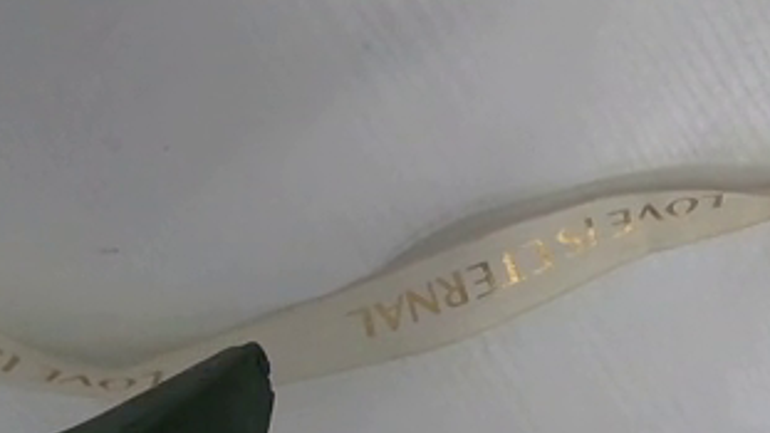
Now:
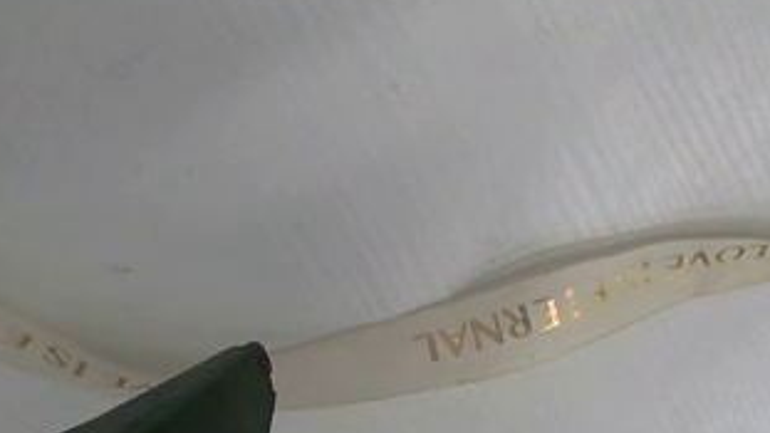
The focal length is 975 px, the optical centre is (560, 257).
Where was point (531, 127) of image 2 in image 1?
[514, 79]
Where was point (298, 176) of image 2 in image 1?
[277, 147]
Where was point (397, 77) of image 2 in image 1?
[369, 37]
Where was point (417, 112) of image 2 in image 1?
[393, 72]
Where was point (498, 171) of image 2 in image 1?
[485, 129]
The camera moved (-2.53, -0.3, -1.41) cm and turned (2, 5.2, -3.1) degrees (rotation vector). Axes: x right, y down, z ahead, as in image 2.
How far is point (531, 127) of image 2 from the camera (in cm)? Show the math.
In image 1: (514, 79)
Lens distortion: small
Without the rotation = (514, 79) rotated by (-2, -5.2, 3.1) degrees = (434, 108)
Shift in x = 434 - 531 = -97 px
Pixels from centre = 434 - 560 = -126 px
Depth = (focal length · move right - pixels from centre · move ahead) / shift = (975 · (-2.53) - (-126) · (-1.41)) / (-97) = (-2466.75 - 177.66) / (-97) = -2644.41 / (-97) = 27.3 cm
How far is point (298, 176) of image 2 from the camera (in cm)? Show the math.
In image 1: (277, 147)
Lens distortion: small
Without the rotation = (277, 147) rotated by (-2, -5.2, 3.1) degrees = (185, 161)
Shift in x = 185 - 298 = -113 px
Pixels from centre = 185 - 560 = -375 px
Depth = (focal length · move right - pixels from centre · move ahead) / shift = (975 · (-2.53) - (-375) · (-1.41)) / (-113) = (-2466.75 - 528.75) / (-113) = -2995.5 / (-113) = 26.5 cm
